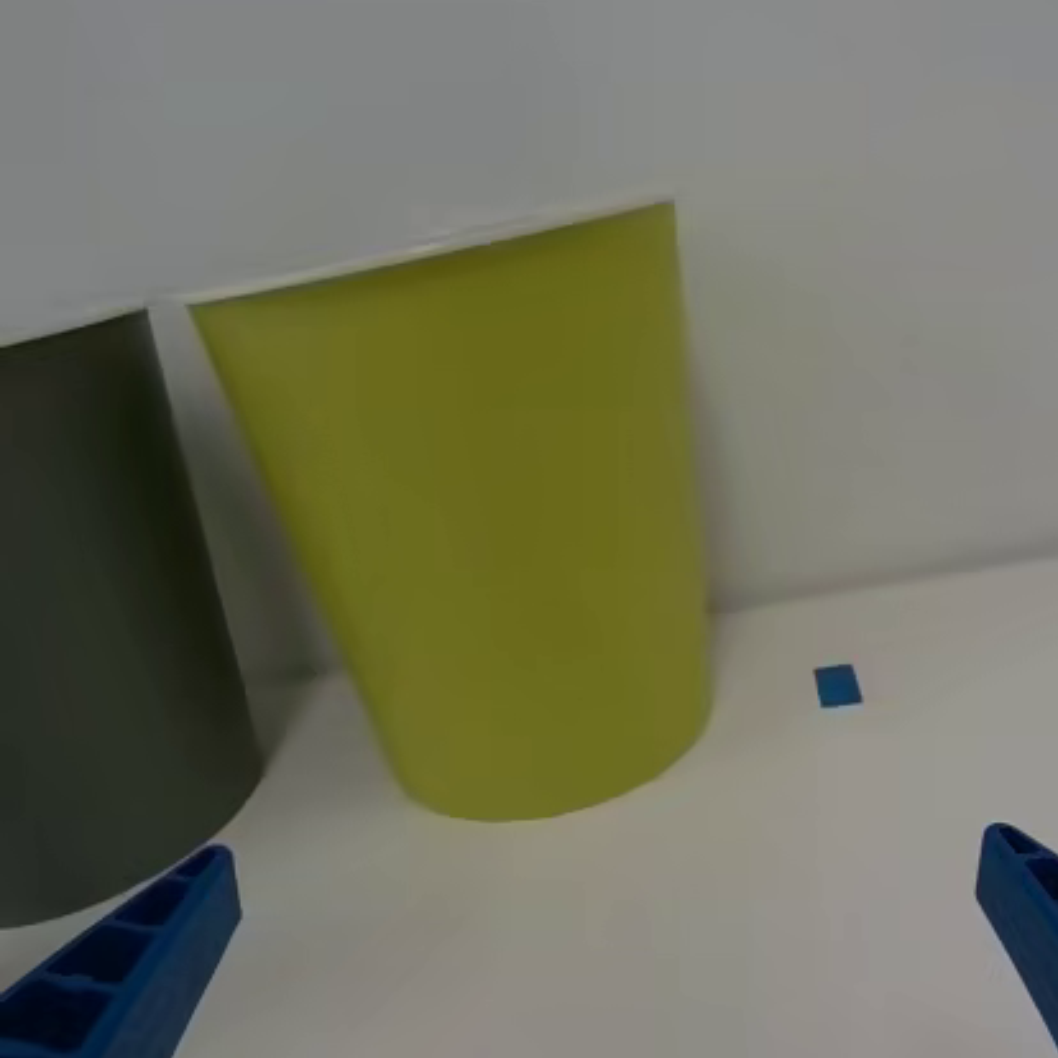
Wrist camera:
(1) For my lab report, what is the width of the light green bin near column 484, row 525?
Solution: It measures about 164 mm.
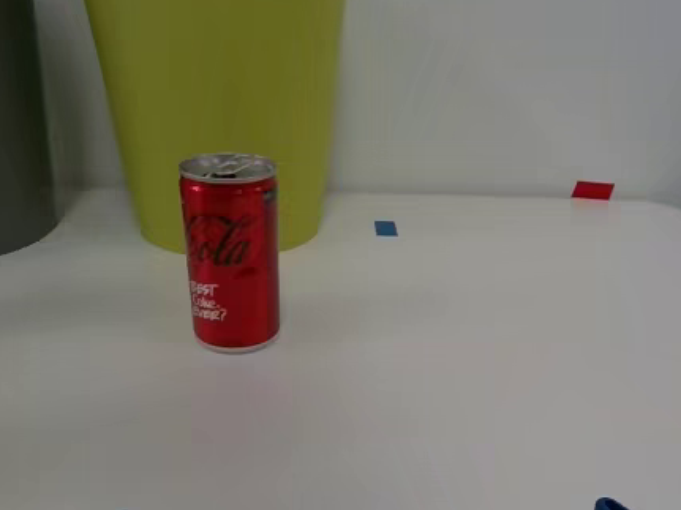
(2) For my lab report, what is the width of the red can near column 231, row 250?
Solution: It measures about 50 mm.
